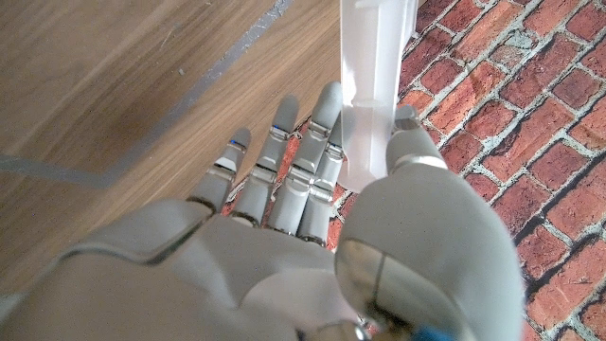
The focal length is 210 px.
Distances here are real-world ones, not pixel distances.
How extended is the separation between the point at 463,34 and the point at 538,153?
0.295 meters

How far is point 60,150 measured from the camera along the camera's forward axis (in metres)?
0.234

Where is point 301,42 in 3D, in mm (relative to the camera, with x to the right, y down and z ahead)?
(-9, -213, 358)

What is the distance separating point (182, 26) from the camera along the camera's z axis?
231mm

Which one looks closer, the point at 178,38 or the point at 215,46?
the point at 178,38

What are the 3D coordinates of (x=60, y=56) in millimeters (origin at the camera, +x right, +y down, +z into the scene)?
(-218, -99, 187)

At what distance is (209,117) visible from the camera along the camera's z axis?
33.8cm

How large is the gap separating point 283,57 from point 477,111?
1.424 ft

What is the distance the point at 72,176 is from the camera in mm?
261

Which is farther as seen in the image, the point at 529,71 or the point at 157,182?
the point at 529,71

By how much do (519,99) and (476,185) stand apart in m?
0.192

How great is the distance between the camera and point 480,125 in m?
0.458

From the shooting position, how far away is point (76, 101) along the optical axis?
21.5 cm

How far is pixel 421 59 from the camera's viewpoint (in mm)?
515

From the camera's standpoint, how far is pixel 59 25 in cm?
17.5

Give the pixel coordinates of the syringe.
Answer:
(373,77)

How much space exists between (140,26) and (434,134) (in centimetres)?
52.9
